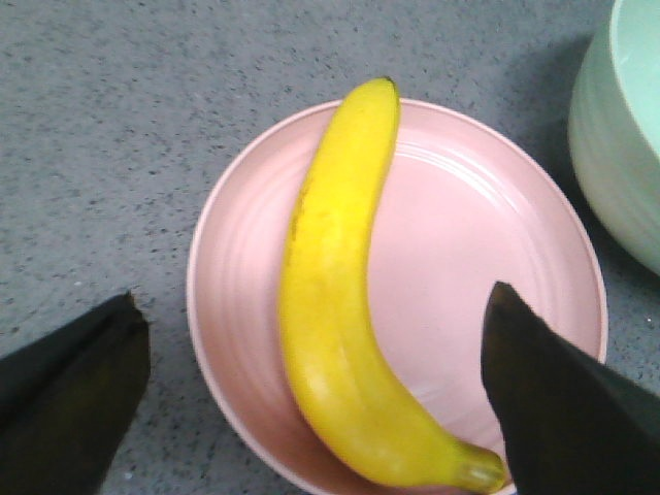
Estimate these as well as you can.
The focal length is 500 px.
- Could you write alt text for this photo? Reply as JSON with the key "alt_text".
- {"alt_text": "A yellow banana in a pink dish on a speckled grey surface, between two dark gripper fingers"}
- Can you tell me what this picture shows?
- A yellow banana lies in a shallow pink dish on a speckled grey surface, with part of a pale green container beside it and dark gripper fingers at the lower edges.
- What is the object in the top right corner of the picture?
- A pale green rounded container
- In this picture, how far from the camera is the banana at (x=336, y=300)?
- Around 8.0 inches.
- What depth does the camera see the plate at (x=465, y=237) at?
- Around 10.7 inches.
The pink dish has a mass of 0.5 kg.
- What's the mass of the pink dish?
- 0.5 kg
